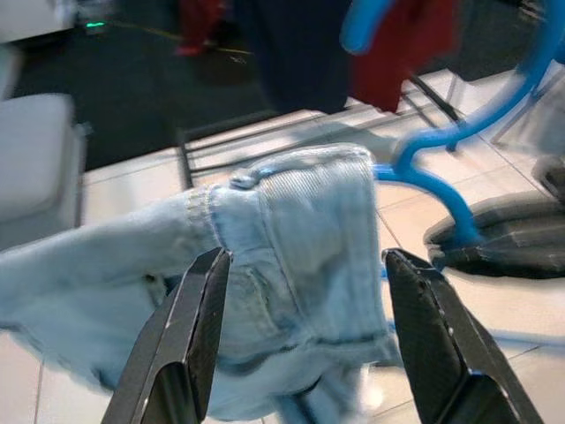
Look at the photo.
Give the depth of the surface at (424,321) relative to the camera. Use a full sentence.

In camera coordinates, the surface at (424,321) has a depth of 8.3 cm.

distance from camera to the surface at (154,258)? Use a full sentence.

Judging by eye, the surface at (154,258) is 14.1 cm from the camera.

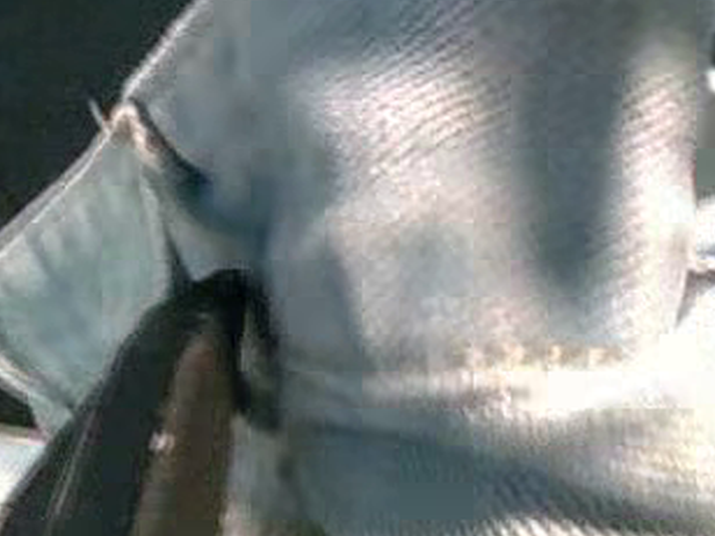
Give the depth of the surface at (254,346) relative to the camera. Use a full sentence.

In camera coordinates, the surface at (254,346) has a depth of 9.6 cm.

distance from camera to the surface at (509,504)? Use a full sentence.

Judging by eye, the surface at (509,504) is 7.5 cm from the camera.

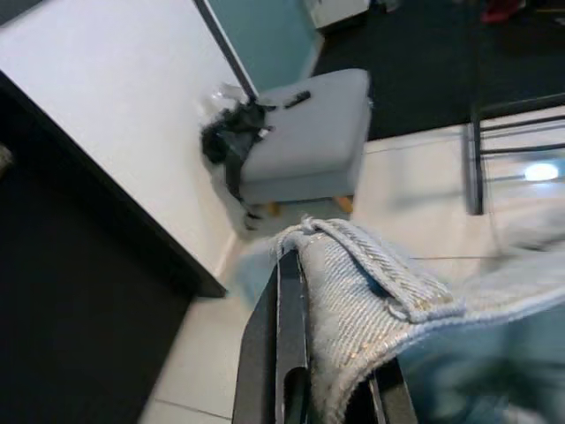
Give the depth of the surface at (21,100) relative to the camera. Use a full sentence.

In camera coordinates, the surface at (21,100) has a depth of 75.2 cm.

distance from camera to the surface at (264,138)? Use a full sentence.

Judging by eye, the surface at (264,138) is 115.0 cm from the camera.

